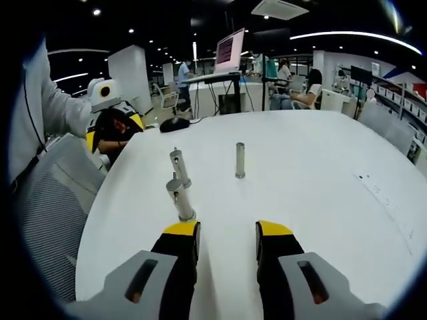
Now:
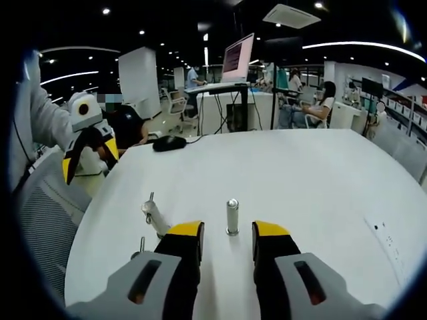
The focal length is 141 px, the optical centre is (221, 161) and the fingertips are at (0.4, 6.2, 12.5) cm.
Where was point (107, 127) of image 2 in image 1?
[127, 107]
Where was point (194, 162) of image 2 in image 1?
[198, 141]
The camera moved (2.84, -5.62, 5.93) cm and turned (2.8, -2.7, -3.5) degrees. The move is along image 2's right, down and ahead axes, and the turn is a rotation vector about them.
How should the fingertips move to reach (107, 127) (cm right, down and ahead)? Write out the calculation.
In image 1: (127, 107)
Lens distortion: too large to triangulate
Depth by eye ≈ 19.9 cm
Right of the camera ≈ -22.1 cm
Down from the camera ≈ -6.6 cm
Offset = (right, down, depth) - fingertips = (-22.1, -6.6, 19.9) - (0.4, 6.2, 12.5) = (-22.5, -12.8, 7.4) cm
Between the fingers? no
